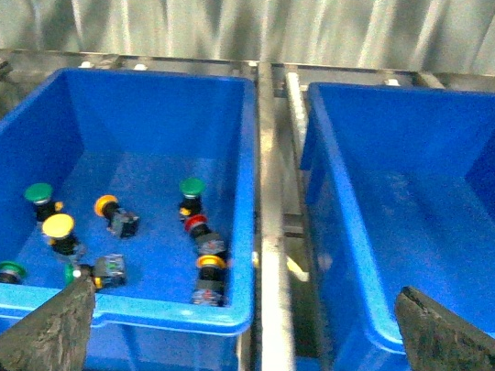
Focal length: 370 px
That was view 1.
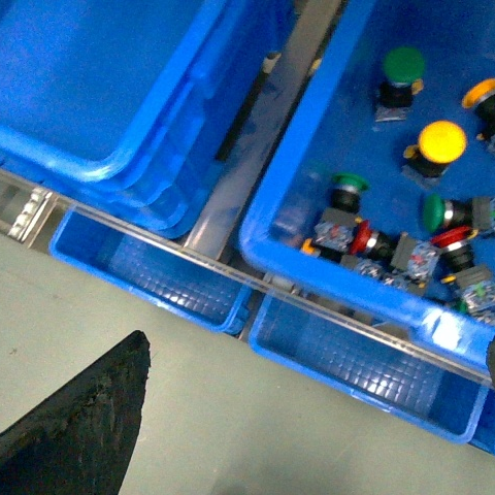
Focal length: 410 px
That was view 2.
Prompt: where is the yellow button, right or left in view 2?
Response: Right.

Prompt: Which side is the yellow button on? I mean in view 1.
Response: Left.

